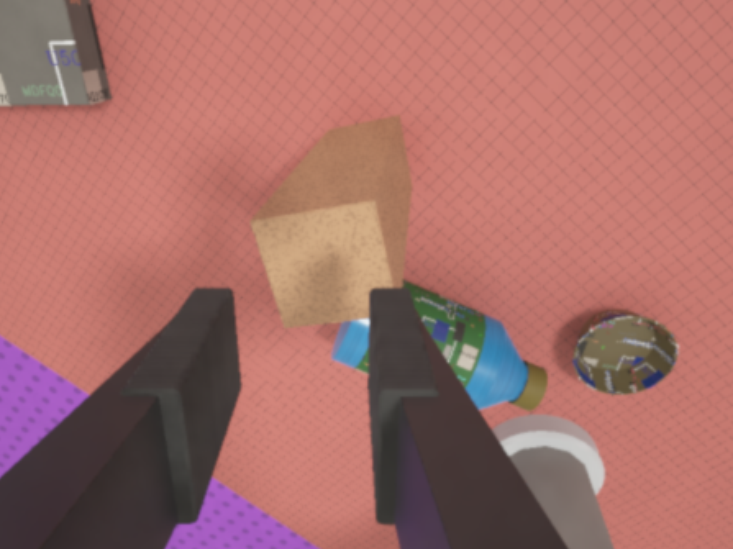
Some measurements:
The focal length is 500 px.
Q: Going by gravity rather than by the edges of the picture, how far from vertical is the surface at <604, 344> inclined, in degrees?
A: 90
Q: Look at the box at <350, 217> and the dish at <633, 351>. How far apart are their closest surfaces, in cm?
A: 14.2
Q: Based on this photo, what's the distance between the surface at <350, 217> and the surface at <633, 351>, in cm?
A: 26.8
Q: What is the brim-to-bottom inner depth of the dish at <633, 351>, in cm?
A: 1.7
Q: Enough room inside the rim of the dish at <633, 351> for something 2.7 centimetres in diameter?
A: yep
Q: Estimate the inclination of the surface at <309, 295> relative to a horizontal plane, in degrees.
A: 0
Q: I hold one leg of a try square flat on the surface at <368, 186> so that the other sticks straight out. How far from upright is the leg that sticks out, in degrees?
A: 90
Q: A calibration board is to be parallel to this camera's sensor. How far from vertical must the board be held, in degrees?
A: 62
